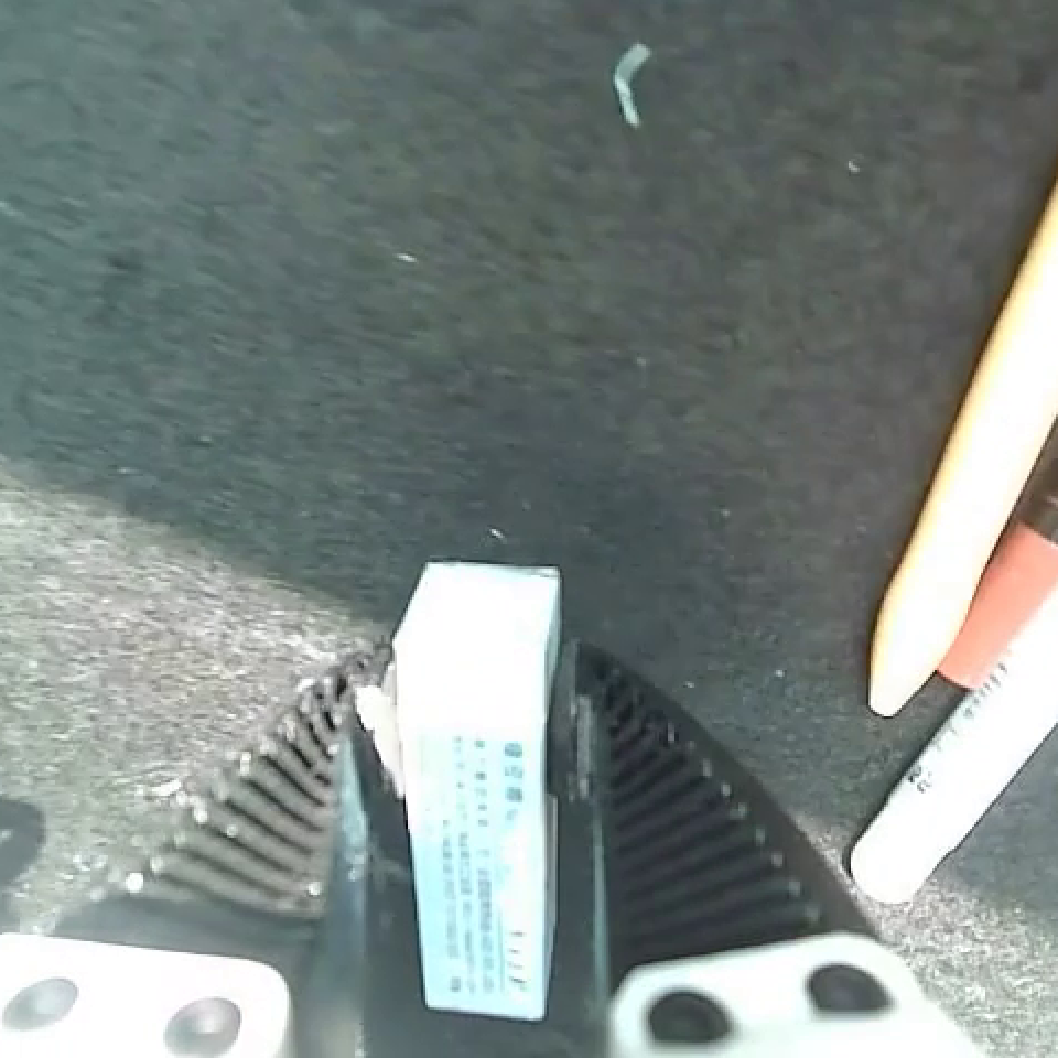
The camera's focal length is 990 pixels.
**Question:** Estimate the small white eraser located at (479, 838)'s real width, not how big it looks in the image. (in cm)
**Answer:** 1.8 centimeters

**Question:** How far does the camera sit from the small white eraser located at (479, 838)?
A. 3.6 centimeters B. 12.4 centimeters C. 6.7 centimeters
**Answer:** B. 12.4 centimeters

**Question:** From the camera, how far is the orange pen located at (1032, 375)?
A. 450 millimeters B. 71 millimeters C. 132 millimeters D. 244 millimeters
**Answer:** C. 132 millimeters

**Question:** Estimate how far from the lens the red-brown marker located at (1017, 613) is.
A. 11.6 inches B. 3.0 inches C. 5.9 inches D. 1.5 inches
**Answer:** C. 5.9 inches

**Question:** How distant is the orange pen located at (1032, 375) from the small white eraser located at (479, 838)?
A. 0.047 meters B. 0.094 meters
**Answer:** B. 0.094 meters

